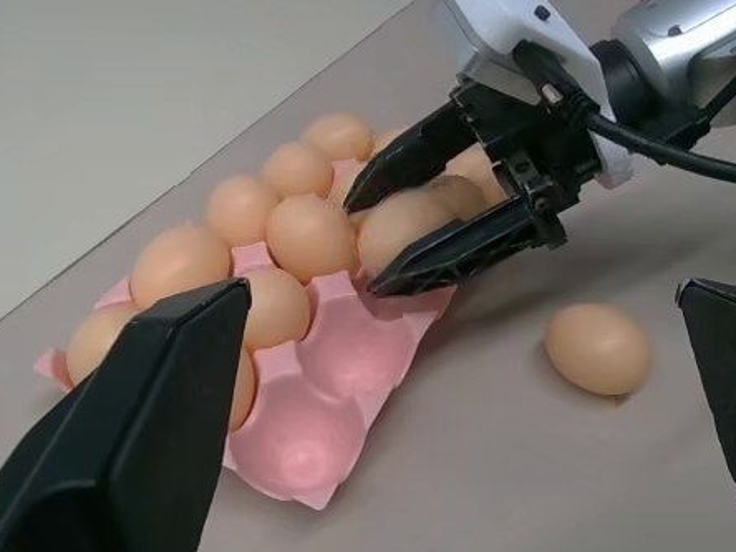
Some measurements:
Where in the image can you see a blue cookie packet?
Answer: No blue cookie packet visible
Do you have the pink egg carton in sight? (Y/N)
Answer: Y
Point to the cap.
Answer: Not found
